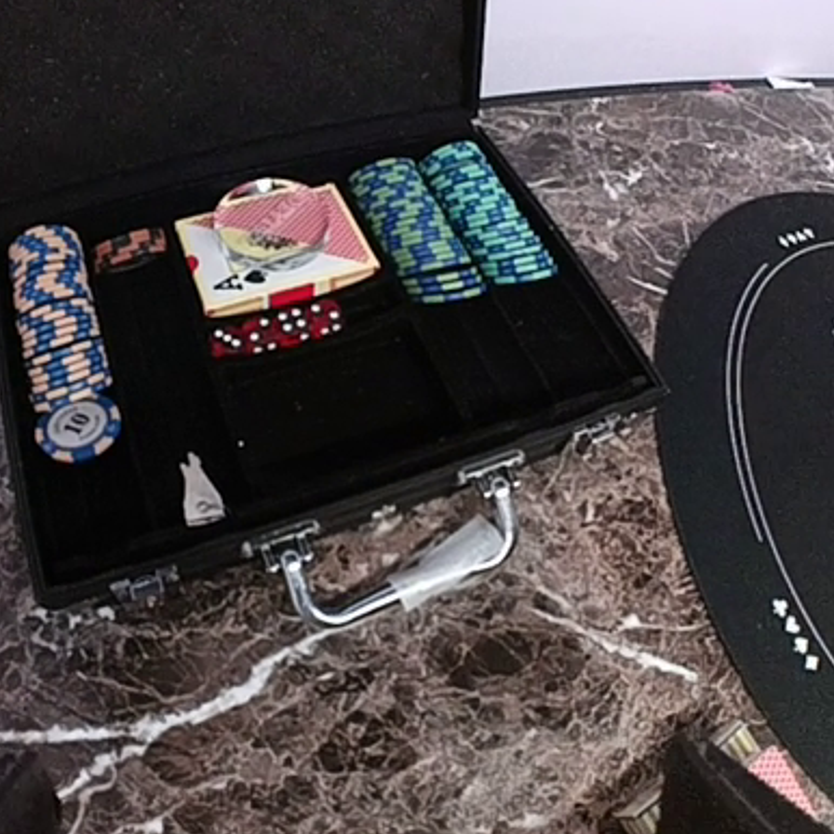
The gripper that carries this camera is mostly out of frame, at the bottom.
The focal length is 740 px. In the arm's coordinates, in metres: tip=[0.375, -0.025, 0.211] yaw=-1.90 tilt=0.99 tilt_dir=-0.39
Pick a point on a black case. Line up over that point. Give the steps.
Black case: at (145, 48)
Going straight down, the gripper lands at: (314, 819)
Error right in the picture ≈ -0.092 m
Error up in the picture ≈ 0.325 m
Picture right, in the arm's axes = (cos(yaw), sin(yaw)) = (cos(-1.90), sin(-1.90)) = (-0.323, -0.946)
Picture up, in the arm's axes = (-sin(yaw), cos(yaw)) = (0.946, -0.323)
Move = error right × picture right + error up × picture up = -0.092 × (-0.323, -0.946) + 0.325 × (0.946, -0.323) = (0.337, -0.018) m
New position = tip + move = (0.375, -0.025) + (0.337, -0.018) = (0.712, -0.043) m
Length of the move = √(0.337² + (-0.018)²) = 0.337 m
Lined up already (within 0.02 m)? 0.337 ≥ 0.02, so no
